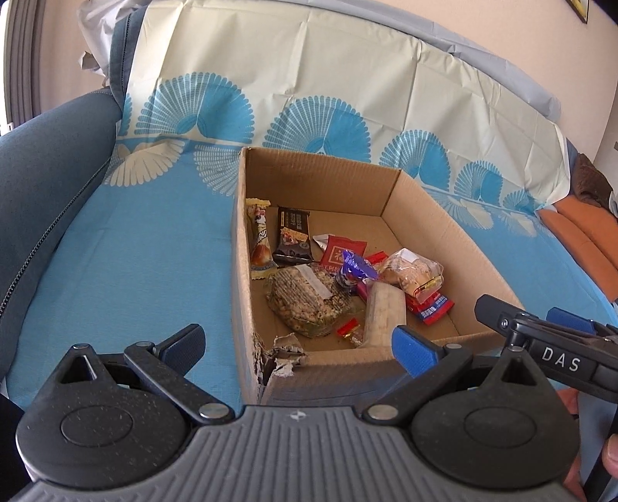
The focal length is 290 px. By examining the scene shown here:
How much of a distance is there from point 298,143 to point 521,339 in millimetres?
609

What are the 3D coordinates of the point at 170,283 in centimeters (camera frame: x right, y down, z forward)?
(-16.8, 3.3, 34.3)

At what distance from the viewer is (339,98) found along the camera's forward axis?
61.4 cm

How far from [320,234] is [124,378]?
1.262ft

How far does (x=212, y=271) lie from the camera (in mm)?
378

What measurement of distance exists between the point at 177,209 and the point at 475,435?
0.500m

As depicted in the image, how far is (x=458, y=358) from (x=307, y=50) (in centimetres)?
70.6

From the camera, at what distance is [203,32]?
1.570 feet

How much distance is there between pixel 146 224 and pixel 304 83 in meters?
0.468

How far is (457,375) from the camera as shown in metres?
0.074

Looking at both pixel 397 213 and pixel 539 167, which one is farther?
pixel 539 167

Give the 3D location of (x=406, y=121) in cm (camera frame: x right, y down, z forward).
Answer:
(28.8, -37.0, 67.9)

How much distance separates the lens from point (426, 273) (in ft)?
1.048

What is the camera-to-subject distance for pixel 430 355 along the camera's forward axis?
0.097 m

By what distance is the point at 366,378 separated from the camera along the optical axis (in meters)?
0.175

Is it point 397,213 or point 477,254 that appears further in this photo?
point 397,213

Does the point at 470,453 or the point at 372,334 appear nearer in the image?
the point at 470,453

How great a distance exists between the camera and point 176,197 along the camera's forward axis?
0.482 meters

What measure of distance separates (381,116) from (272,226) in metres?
0.464

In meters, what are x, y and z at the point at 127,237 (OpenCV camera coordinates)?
(-0.264, -0.031, 0.383)

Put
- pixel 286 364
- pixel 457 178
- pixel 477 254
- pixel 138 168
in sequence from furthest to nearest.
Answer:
pixel 457 178
pixel 138 168
pixel 477 254
pixel 286 364

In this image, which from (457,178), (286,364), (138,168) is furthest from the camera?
(457,178)

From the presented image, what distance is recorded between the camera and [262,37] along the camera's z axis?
0.518 m
